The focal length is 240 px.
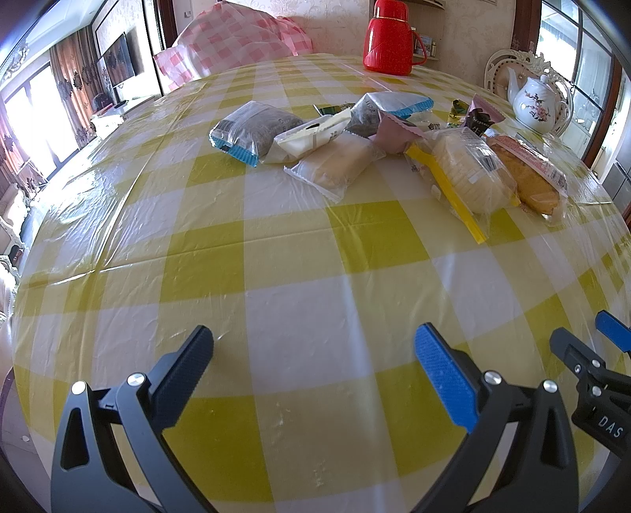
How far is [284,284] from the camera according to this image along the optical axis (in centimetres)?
13.3

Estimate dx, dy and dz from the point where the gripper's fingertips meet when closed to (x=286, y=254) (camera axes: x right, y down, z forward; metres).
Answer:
(-0.017, -0.038, 0.014)

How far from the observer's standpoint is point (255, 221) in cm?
16.1

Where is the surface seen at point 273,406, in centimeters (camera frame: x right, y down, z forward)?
(-1.9, 6.7, 9.6)

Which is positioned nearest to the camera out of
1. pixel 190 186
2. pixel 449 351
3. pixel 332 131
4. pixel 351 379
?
pixel 449 351

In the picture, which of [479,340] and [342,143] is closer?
[479,340]

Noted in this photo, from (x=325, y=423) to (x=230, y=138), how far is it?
0.750 feet

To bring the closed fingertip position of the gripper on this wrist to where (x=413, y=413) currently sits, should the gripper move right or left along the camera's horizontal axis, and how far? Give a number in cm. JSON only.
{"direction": "right", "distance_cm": 4.7}

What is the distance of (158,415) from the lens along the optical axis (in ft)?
0.178

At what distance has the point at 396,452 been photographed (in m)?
0.081

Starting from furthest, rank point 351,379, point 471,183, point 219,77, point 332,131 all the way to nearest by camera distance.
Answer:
point 219,77 > point 332,131 > point 471,183 > point 351,379

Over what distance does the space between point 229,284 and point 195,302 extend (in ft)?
0.076

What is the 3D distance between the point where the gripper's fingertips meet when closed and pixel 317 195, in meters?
0.095

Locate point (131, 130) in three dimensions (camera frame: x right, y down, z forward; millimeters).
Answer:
(-364, -256, 324)

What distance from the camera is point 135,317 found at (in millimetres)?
118

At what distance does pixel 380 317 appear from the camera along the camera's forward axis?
0.398ft

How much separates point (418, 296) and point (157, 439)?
135 mm

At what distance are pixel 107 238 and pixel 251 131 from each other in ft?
0.539

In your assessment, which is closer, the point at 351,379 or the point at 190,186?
the point at 351,379

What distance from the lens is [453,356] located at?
7.8cm

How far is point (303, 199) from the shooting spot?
0.571ft

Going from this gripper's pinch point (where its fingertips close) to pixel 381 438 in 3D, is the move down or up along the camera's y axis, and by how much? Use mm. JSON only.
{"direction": "down", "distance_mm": 46}

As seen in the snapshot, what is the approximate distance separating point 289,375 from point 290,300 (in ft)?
0.130

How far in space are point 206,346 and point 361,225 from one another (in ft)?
0.387

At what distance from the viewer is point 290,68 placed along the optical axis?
0.508m

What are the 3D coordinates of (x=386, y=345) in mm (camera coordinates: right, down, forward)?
(36, 43, 112)

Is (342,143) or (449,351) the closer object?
(449,351)
